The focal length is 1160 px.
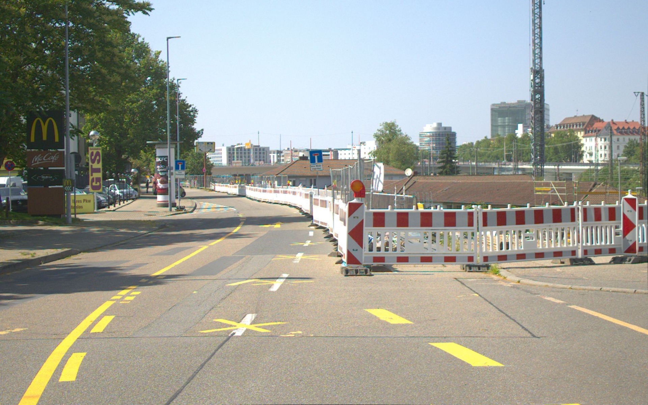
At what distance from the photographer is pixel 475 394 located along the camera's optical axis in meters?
8.24

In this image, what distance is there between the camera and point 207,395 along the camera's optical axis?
27.1ft

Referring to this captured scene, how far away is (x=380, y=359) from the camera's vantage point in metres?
9.67

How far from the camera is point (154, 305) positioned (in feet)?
47.2

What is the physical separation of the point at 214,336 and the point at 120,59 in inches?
1481

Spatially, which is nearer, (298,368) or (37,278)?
(298,368)

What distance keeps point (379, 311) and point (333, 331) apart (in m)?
1.90

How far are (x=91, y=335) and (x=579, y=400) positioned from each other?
5523 mm

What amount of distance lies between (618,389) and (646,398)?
0.28m

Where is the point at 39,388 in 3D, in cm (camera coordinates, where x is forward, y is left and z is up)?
(851, 208, -139)

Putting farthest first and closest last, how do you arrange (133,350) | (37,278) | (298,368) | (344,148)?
(344,148) > (37,278) > (133,350) > (298,368)

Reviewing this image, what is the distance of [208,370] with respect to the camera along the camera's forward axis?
9.19 m

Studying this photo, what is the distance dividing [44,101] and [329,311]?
3415 centimetres

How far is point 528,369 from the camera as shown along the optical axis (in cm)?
917

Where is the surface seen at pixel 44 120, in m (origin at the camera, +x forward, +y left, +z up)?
(46.51, 11.15, 3.09)

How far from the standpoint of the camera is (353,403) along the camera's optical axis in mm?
7875

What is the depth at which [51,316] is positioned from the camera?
44.6 ft

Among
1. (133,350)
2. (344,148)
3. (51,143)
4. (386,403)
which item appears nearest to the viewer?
(386,403)

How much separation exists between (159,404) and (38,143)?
4691cm

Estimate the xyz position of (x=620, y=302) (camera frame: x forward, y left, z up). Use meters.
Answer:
(14.22, -3.68, -1.28)

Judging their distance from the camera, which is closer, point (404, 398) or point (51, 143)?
point (404, 398)

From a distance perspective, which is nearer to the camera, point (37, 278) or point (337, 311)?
point (337, 311)

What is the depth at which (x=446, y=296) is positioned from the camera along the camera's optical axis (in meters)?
15.3
